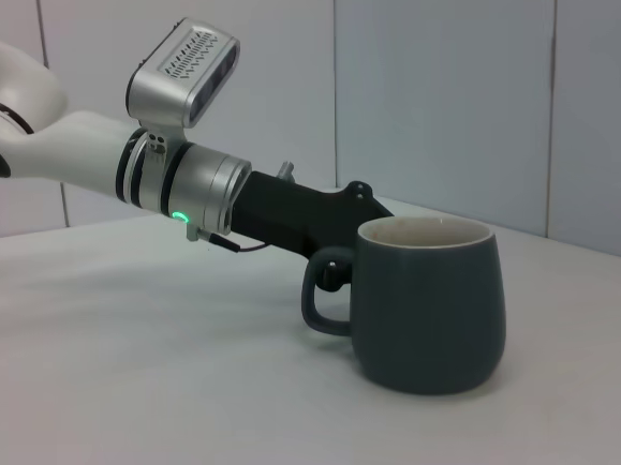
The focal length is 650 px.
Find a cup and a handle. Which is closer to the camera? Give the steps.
Cup: at (425, 326), depth ≈ 36.6 cm
Handle: at (343, 255), depth ≈ 42.6 cm
Compare the depths: 36.6 < 42.6
Closer: cup
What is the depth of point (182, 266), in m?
0.631
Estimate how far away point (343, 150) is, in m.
0.955
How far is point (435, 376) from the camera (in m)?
0.368
